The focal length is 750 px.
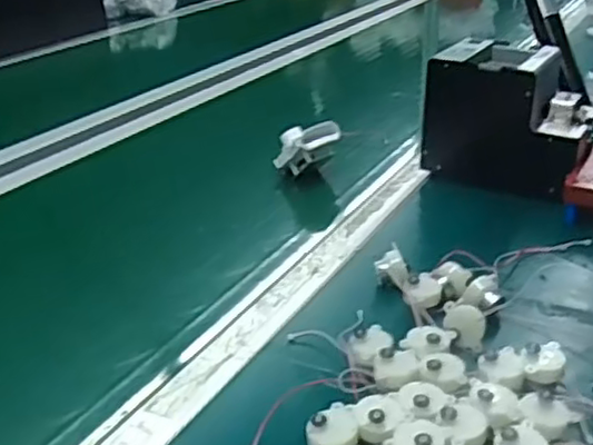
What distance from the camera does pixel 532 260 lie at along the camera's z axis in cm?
68.4

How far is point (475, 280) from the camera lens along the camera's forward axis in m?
0.631

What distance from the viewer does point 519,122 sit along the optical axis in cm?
81.0

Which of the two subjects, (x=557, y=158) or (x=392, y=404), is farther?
(x=557, y=158)

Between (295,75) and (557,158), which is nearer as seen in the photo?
(557,158)

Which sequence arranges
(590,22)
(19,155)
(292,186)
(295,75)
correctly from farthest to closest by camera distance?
(295,75)
(590,22)
(19,155)
(292,186)

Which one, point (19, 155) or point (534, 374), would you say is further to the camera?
point (19, 155)

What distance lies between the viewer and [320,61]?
2830 mm

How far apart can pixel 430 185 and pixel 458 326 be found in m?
0.335

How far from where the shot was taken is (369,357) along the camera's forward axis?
0.535m

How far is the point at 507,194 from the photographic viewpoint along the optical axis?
2.757 feet

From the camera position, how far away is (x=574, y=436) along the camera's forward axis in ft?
1.610

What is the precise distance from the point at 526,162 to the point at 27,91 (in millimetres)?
1148

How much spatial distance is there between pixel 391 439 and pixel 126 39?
5.150ft

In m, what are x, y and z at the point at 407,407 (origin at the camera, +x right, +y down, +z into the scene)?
(0.072, 0.120, 0.483)

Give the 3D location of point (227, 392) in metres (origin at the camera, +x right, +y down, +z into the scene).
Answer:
(-0.051, 0.125, 0.551)

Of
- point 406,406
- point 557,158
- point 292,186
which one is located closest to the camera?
point 406,406

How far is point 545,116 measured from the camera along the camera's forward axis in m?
0.821

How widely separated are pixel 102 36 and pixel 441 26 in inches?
37.13

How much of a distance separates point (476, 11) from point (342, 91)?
33.90 inches

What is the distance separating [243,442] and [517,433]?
0.584 ft

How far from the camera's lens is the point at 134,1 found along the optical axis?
177.3 cm

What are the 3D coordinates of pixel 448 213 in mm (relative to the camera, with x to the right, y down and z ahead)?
(179, -11, 872)
